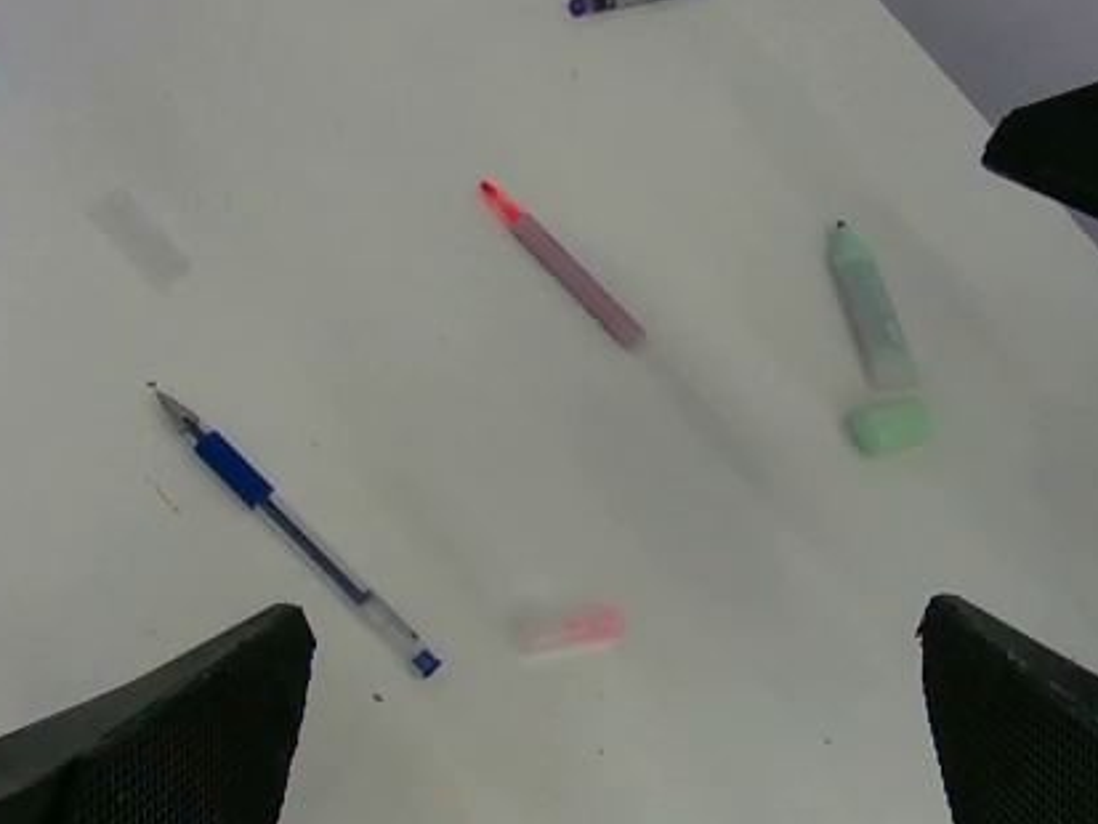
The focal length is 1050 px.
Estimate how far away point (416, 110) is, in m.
0.478
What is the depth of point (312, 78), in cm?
46.2
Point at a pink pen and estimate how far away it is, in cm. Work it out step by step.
Location: (583, 288)
Edge pixels: (481, 186), (642, 347)
Size in pixels = √((642 − 481)² + (347 − 186)²) = 228 px
Real size ≈ 10.4 cm
Depth = focal length × real size / size in pixels = 1050 × 10.4 / 228 = 47.9 cm
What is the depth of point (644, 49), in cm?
57.0
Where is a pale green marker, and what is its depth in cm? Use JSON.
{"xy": [897, 421], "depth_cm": 49.6}
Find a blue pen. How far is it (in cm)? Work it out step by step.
Location: (227, 463)
Edge pixels: (155, 392), (435, 672)
Size in pixels = √((435 − 155)² + (672 − 392)²) = 396 px
Real size ≈ 13.8 cm
Depth = focal length × real size / size in pixels = 1050 × 13.8 / 396 = 36.6 cm
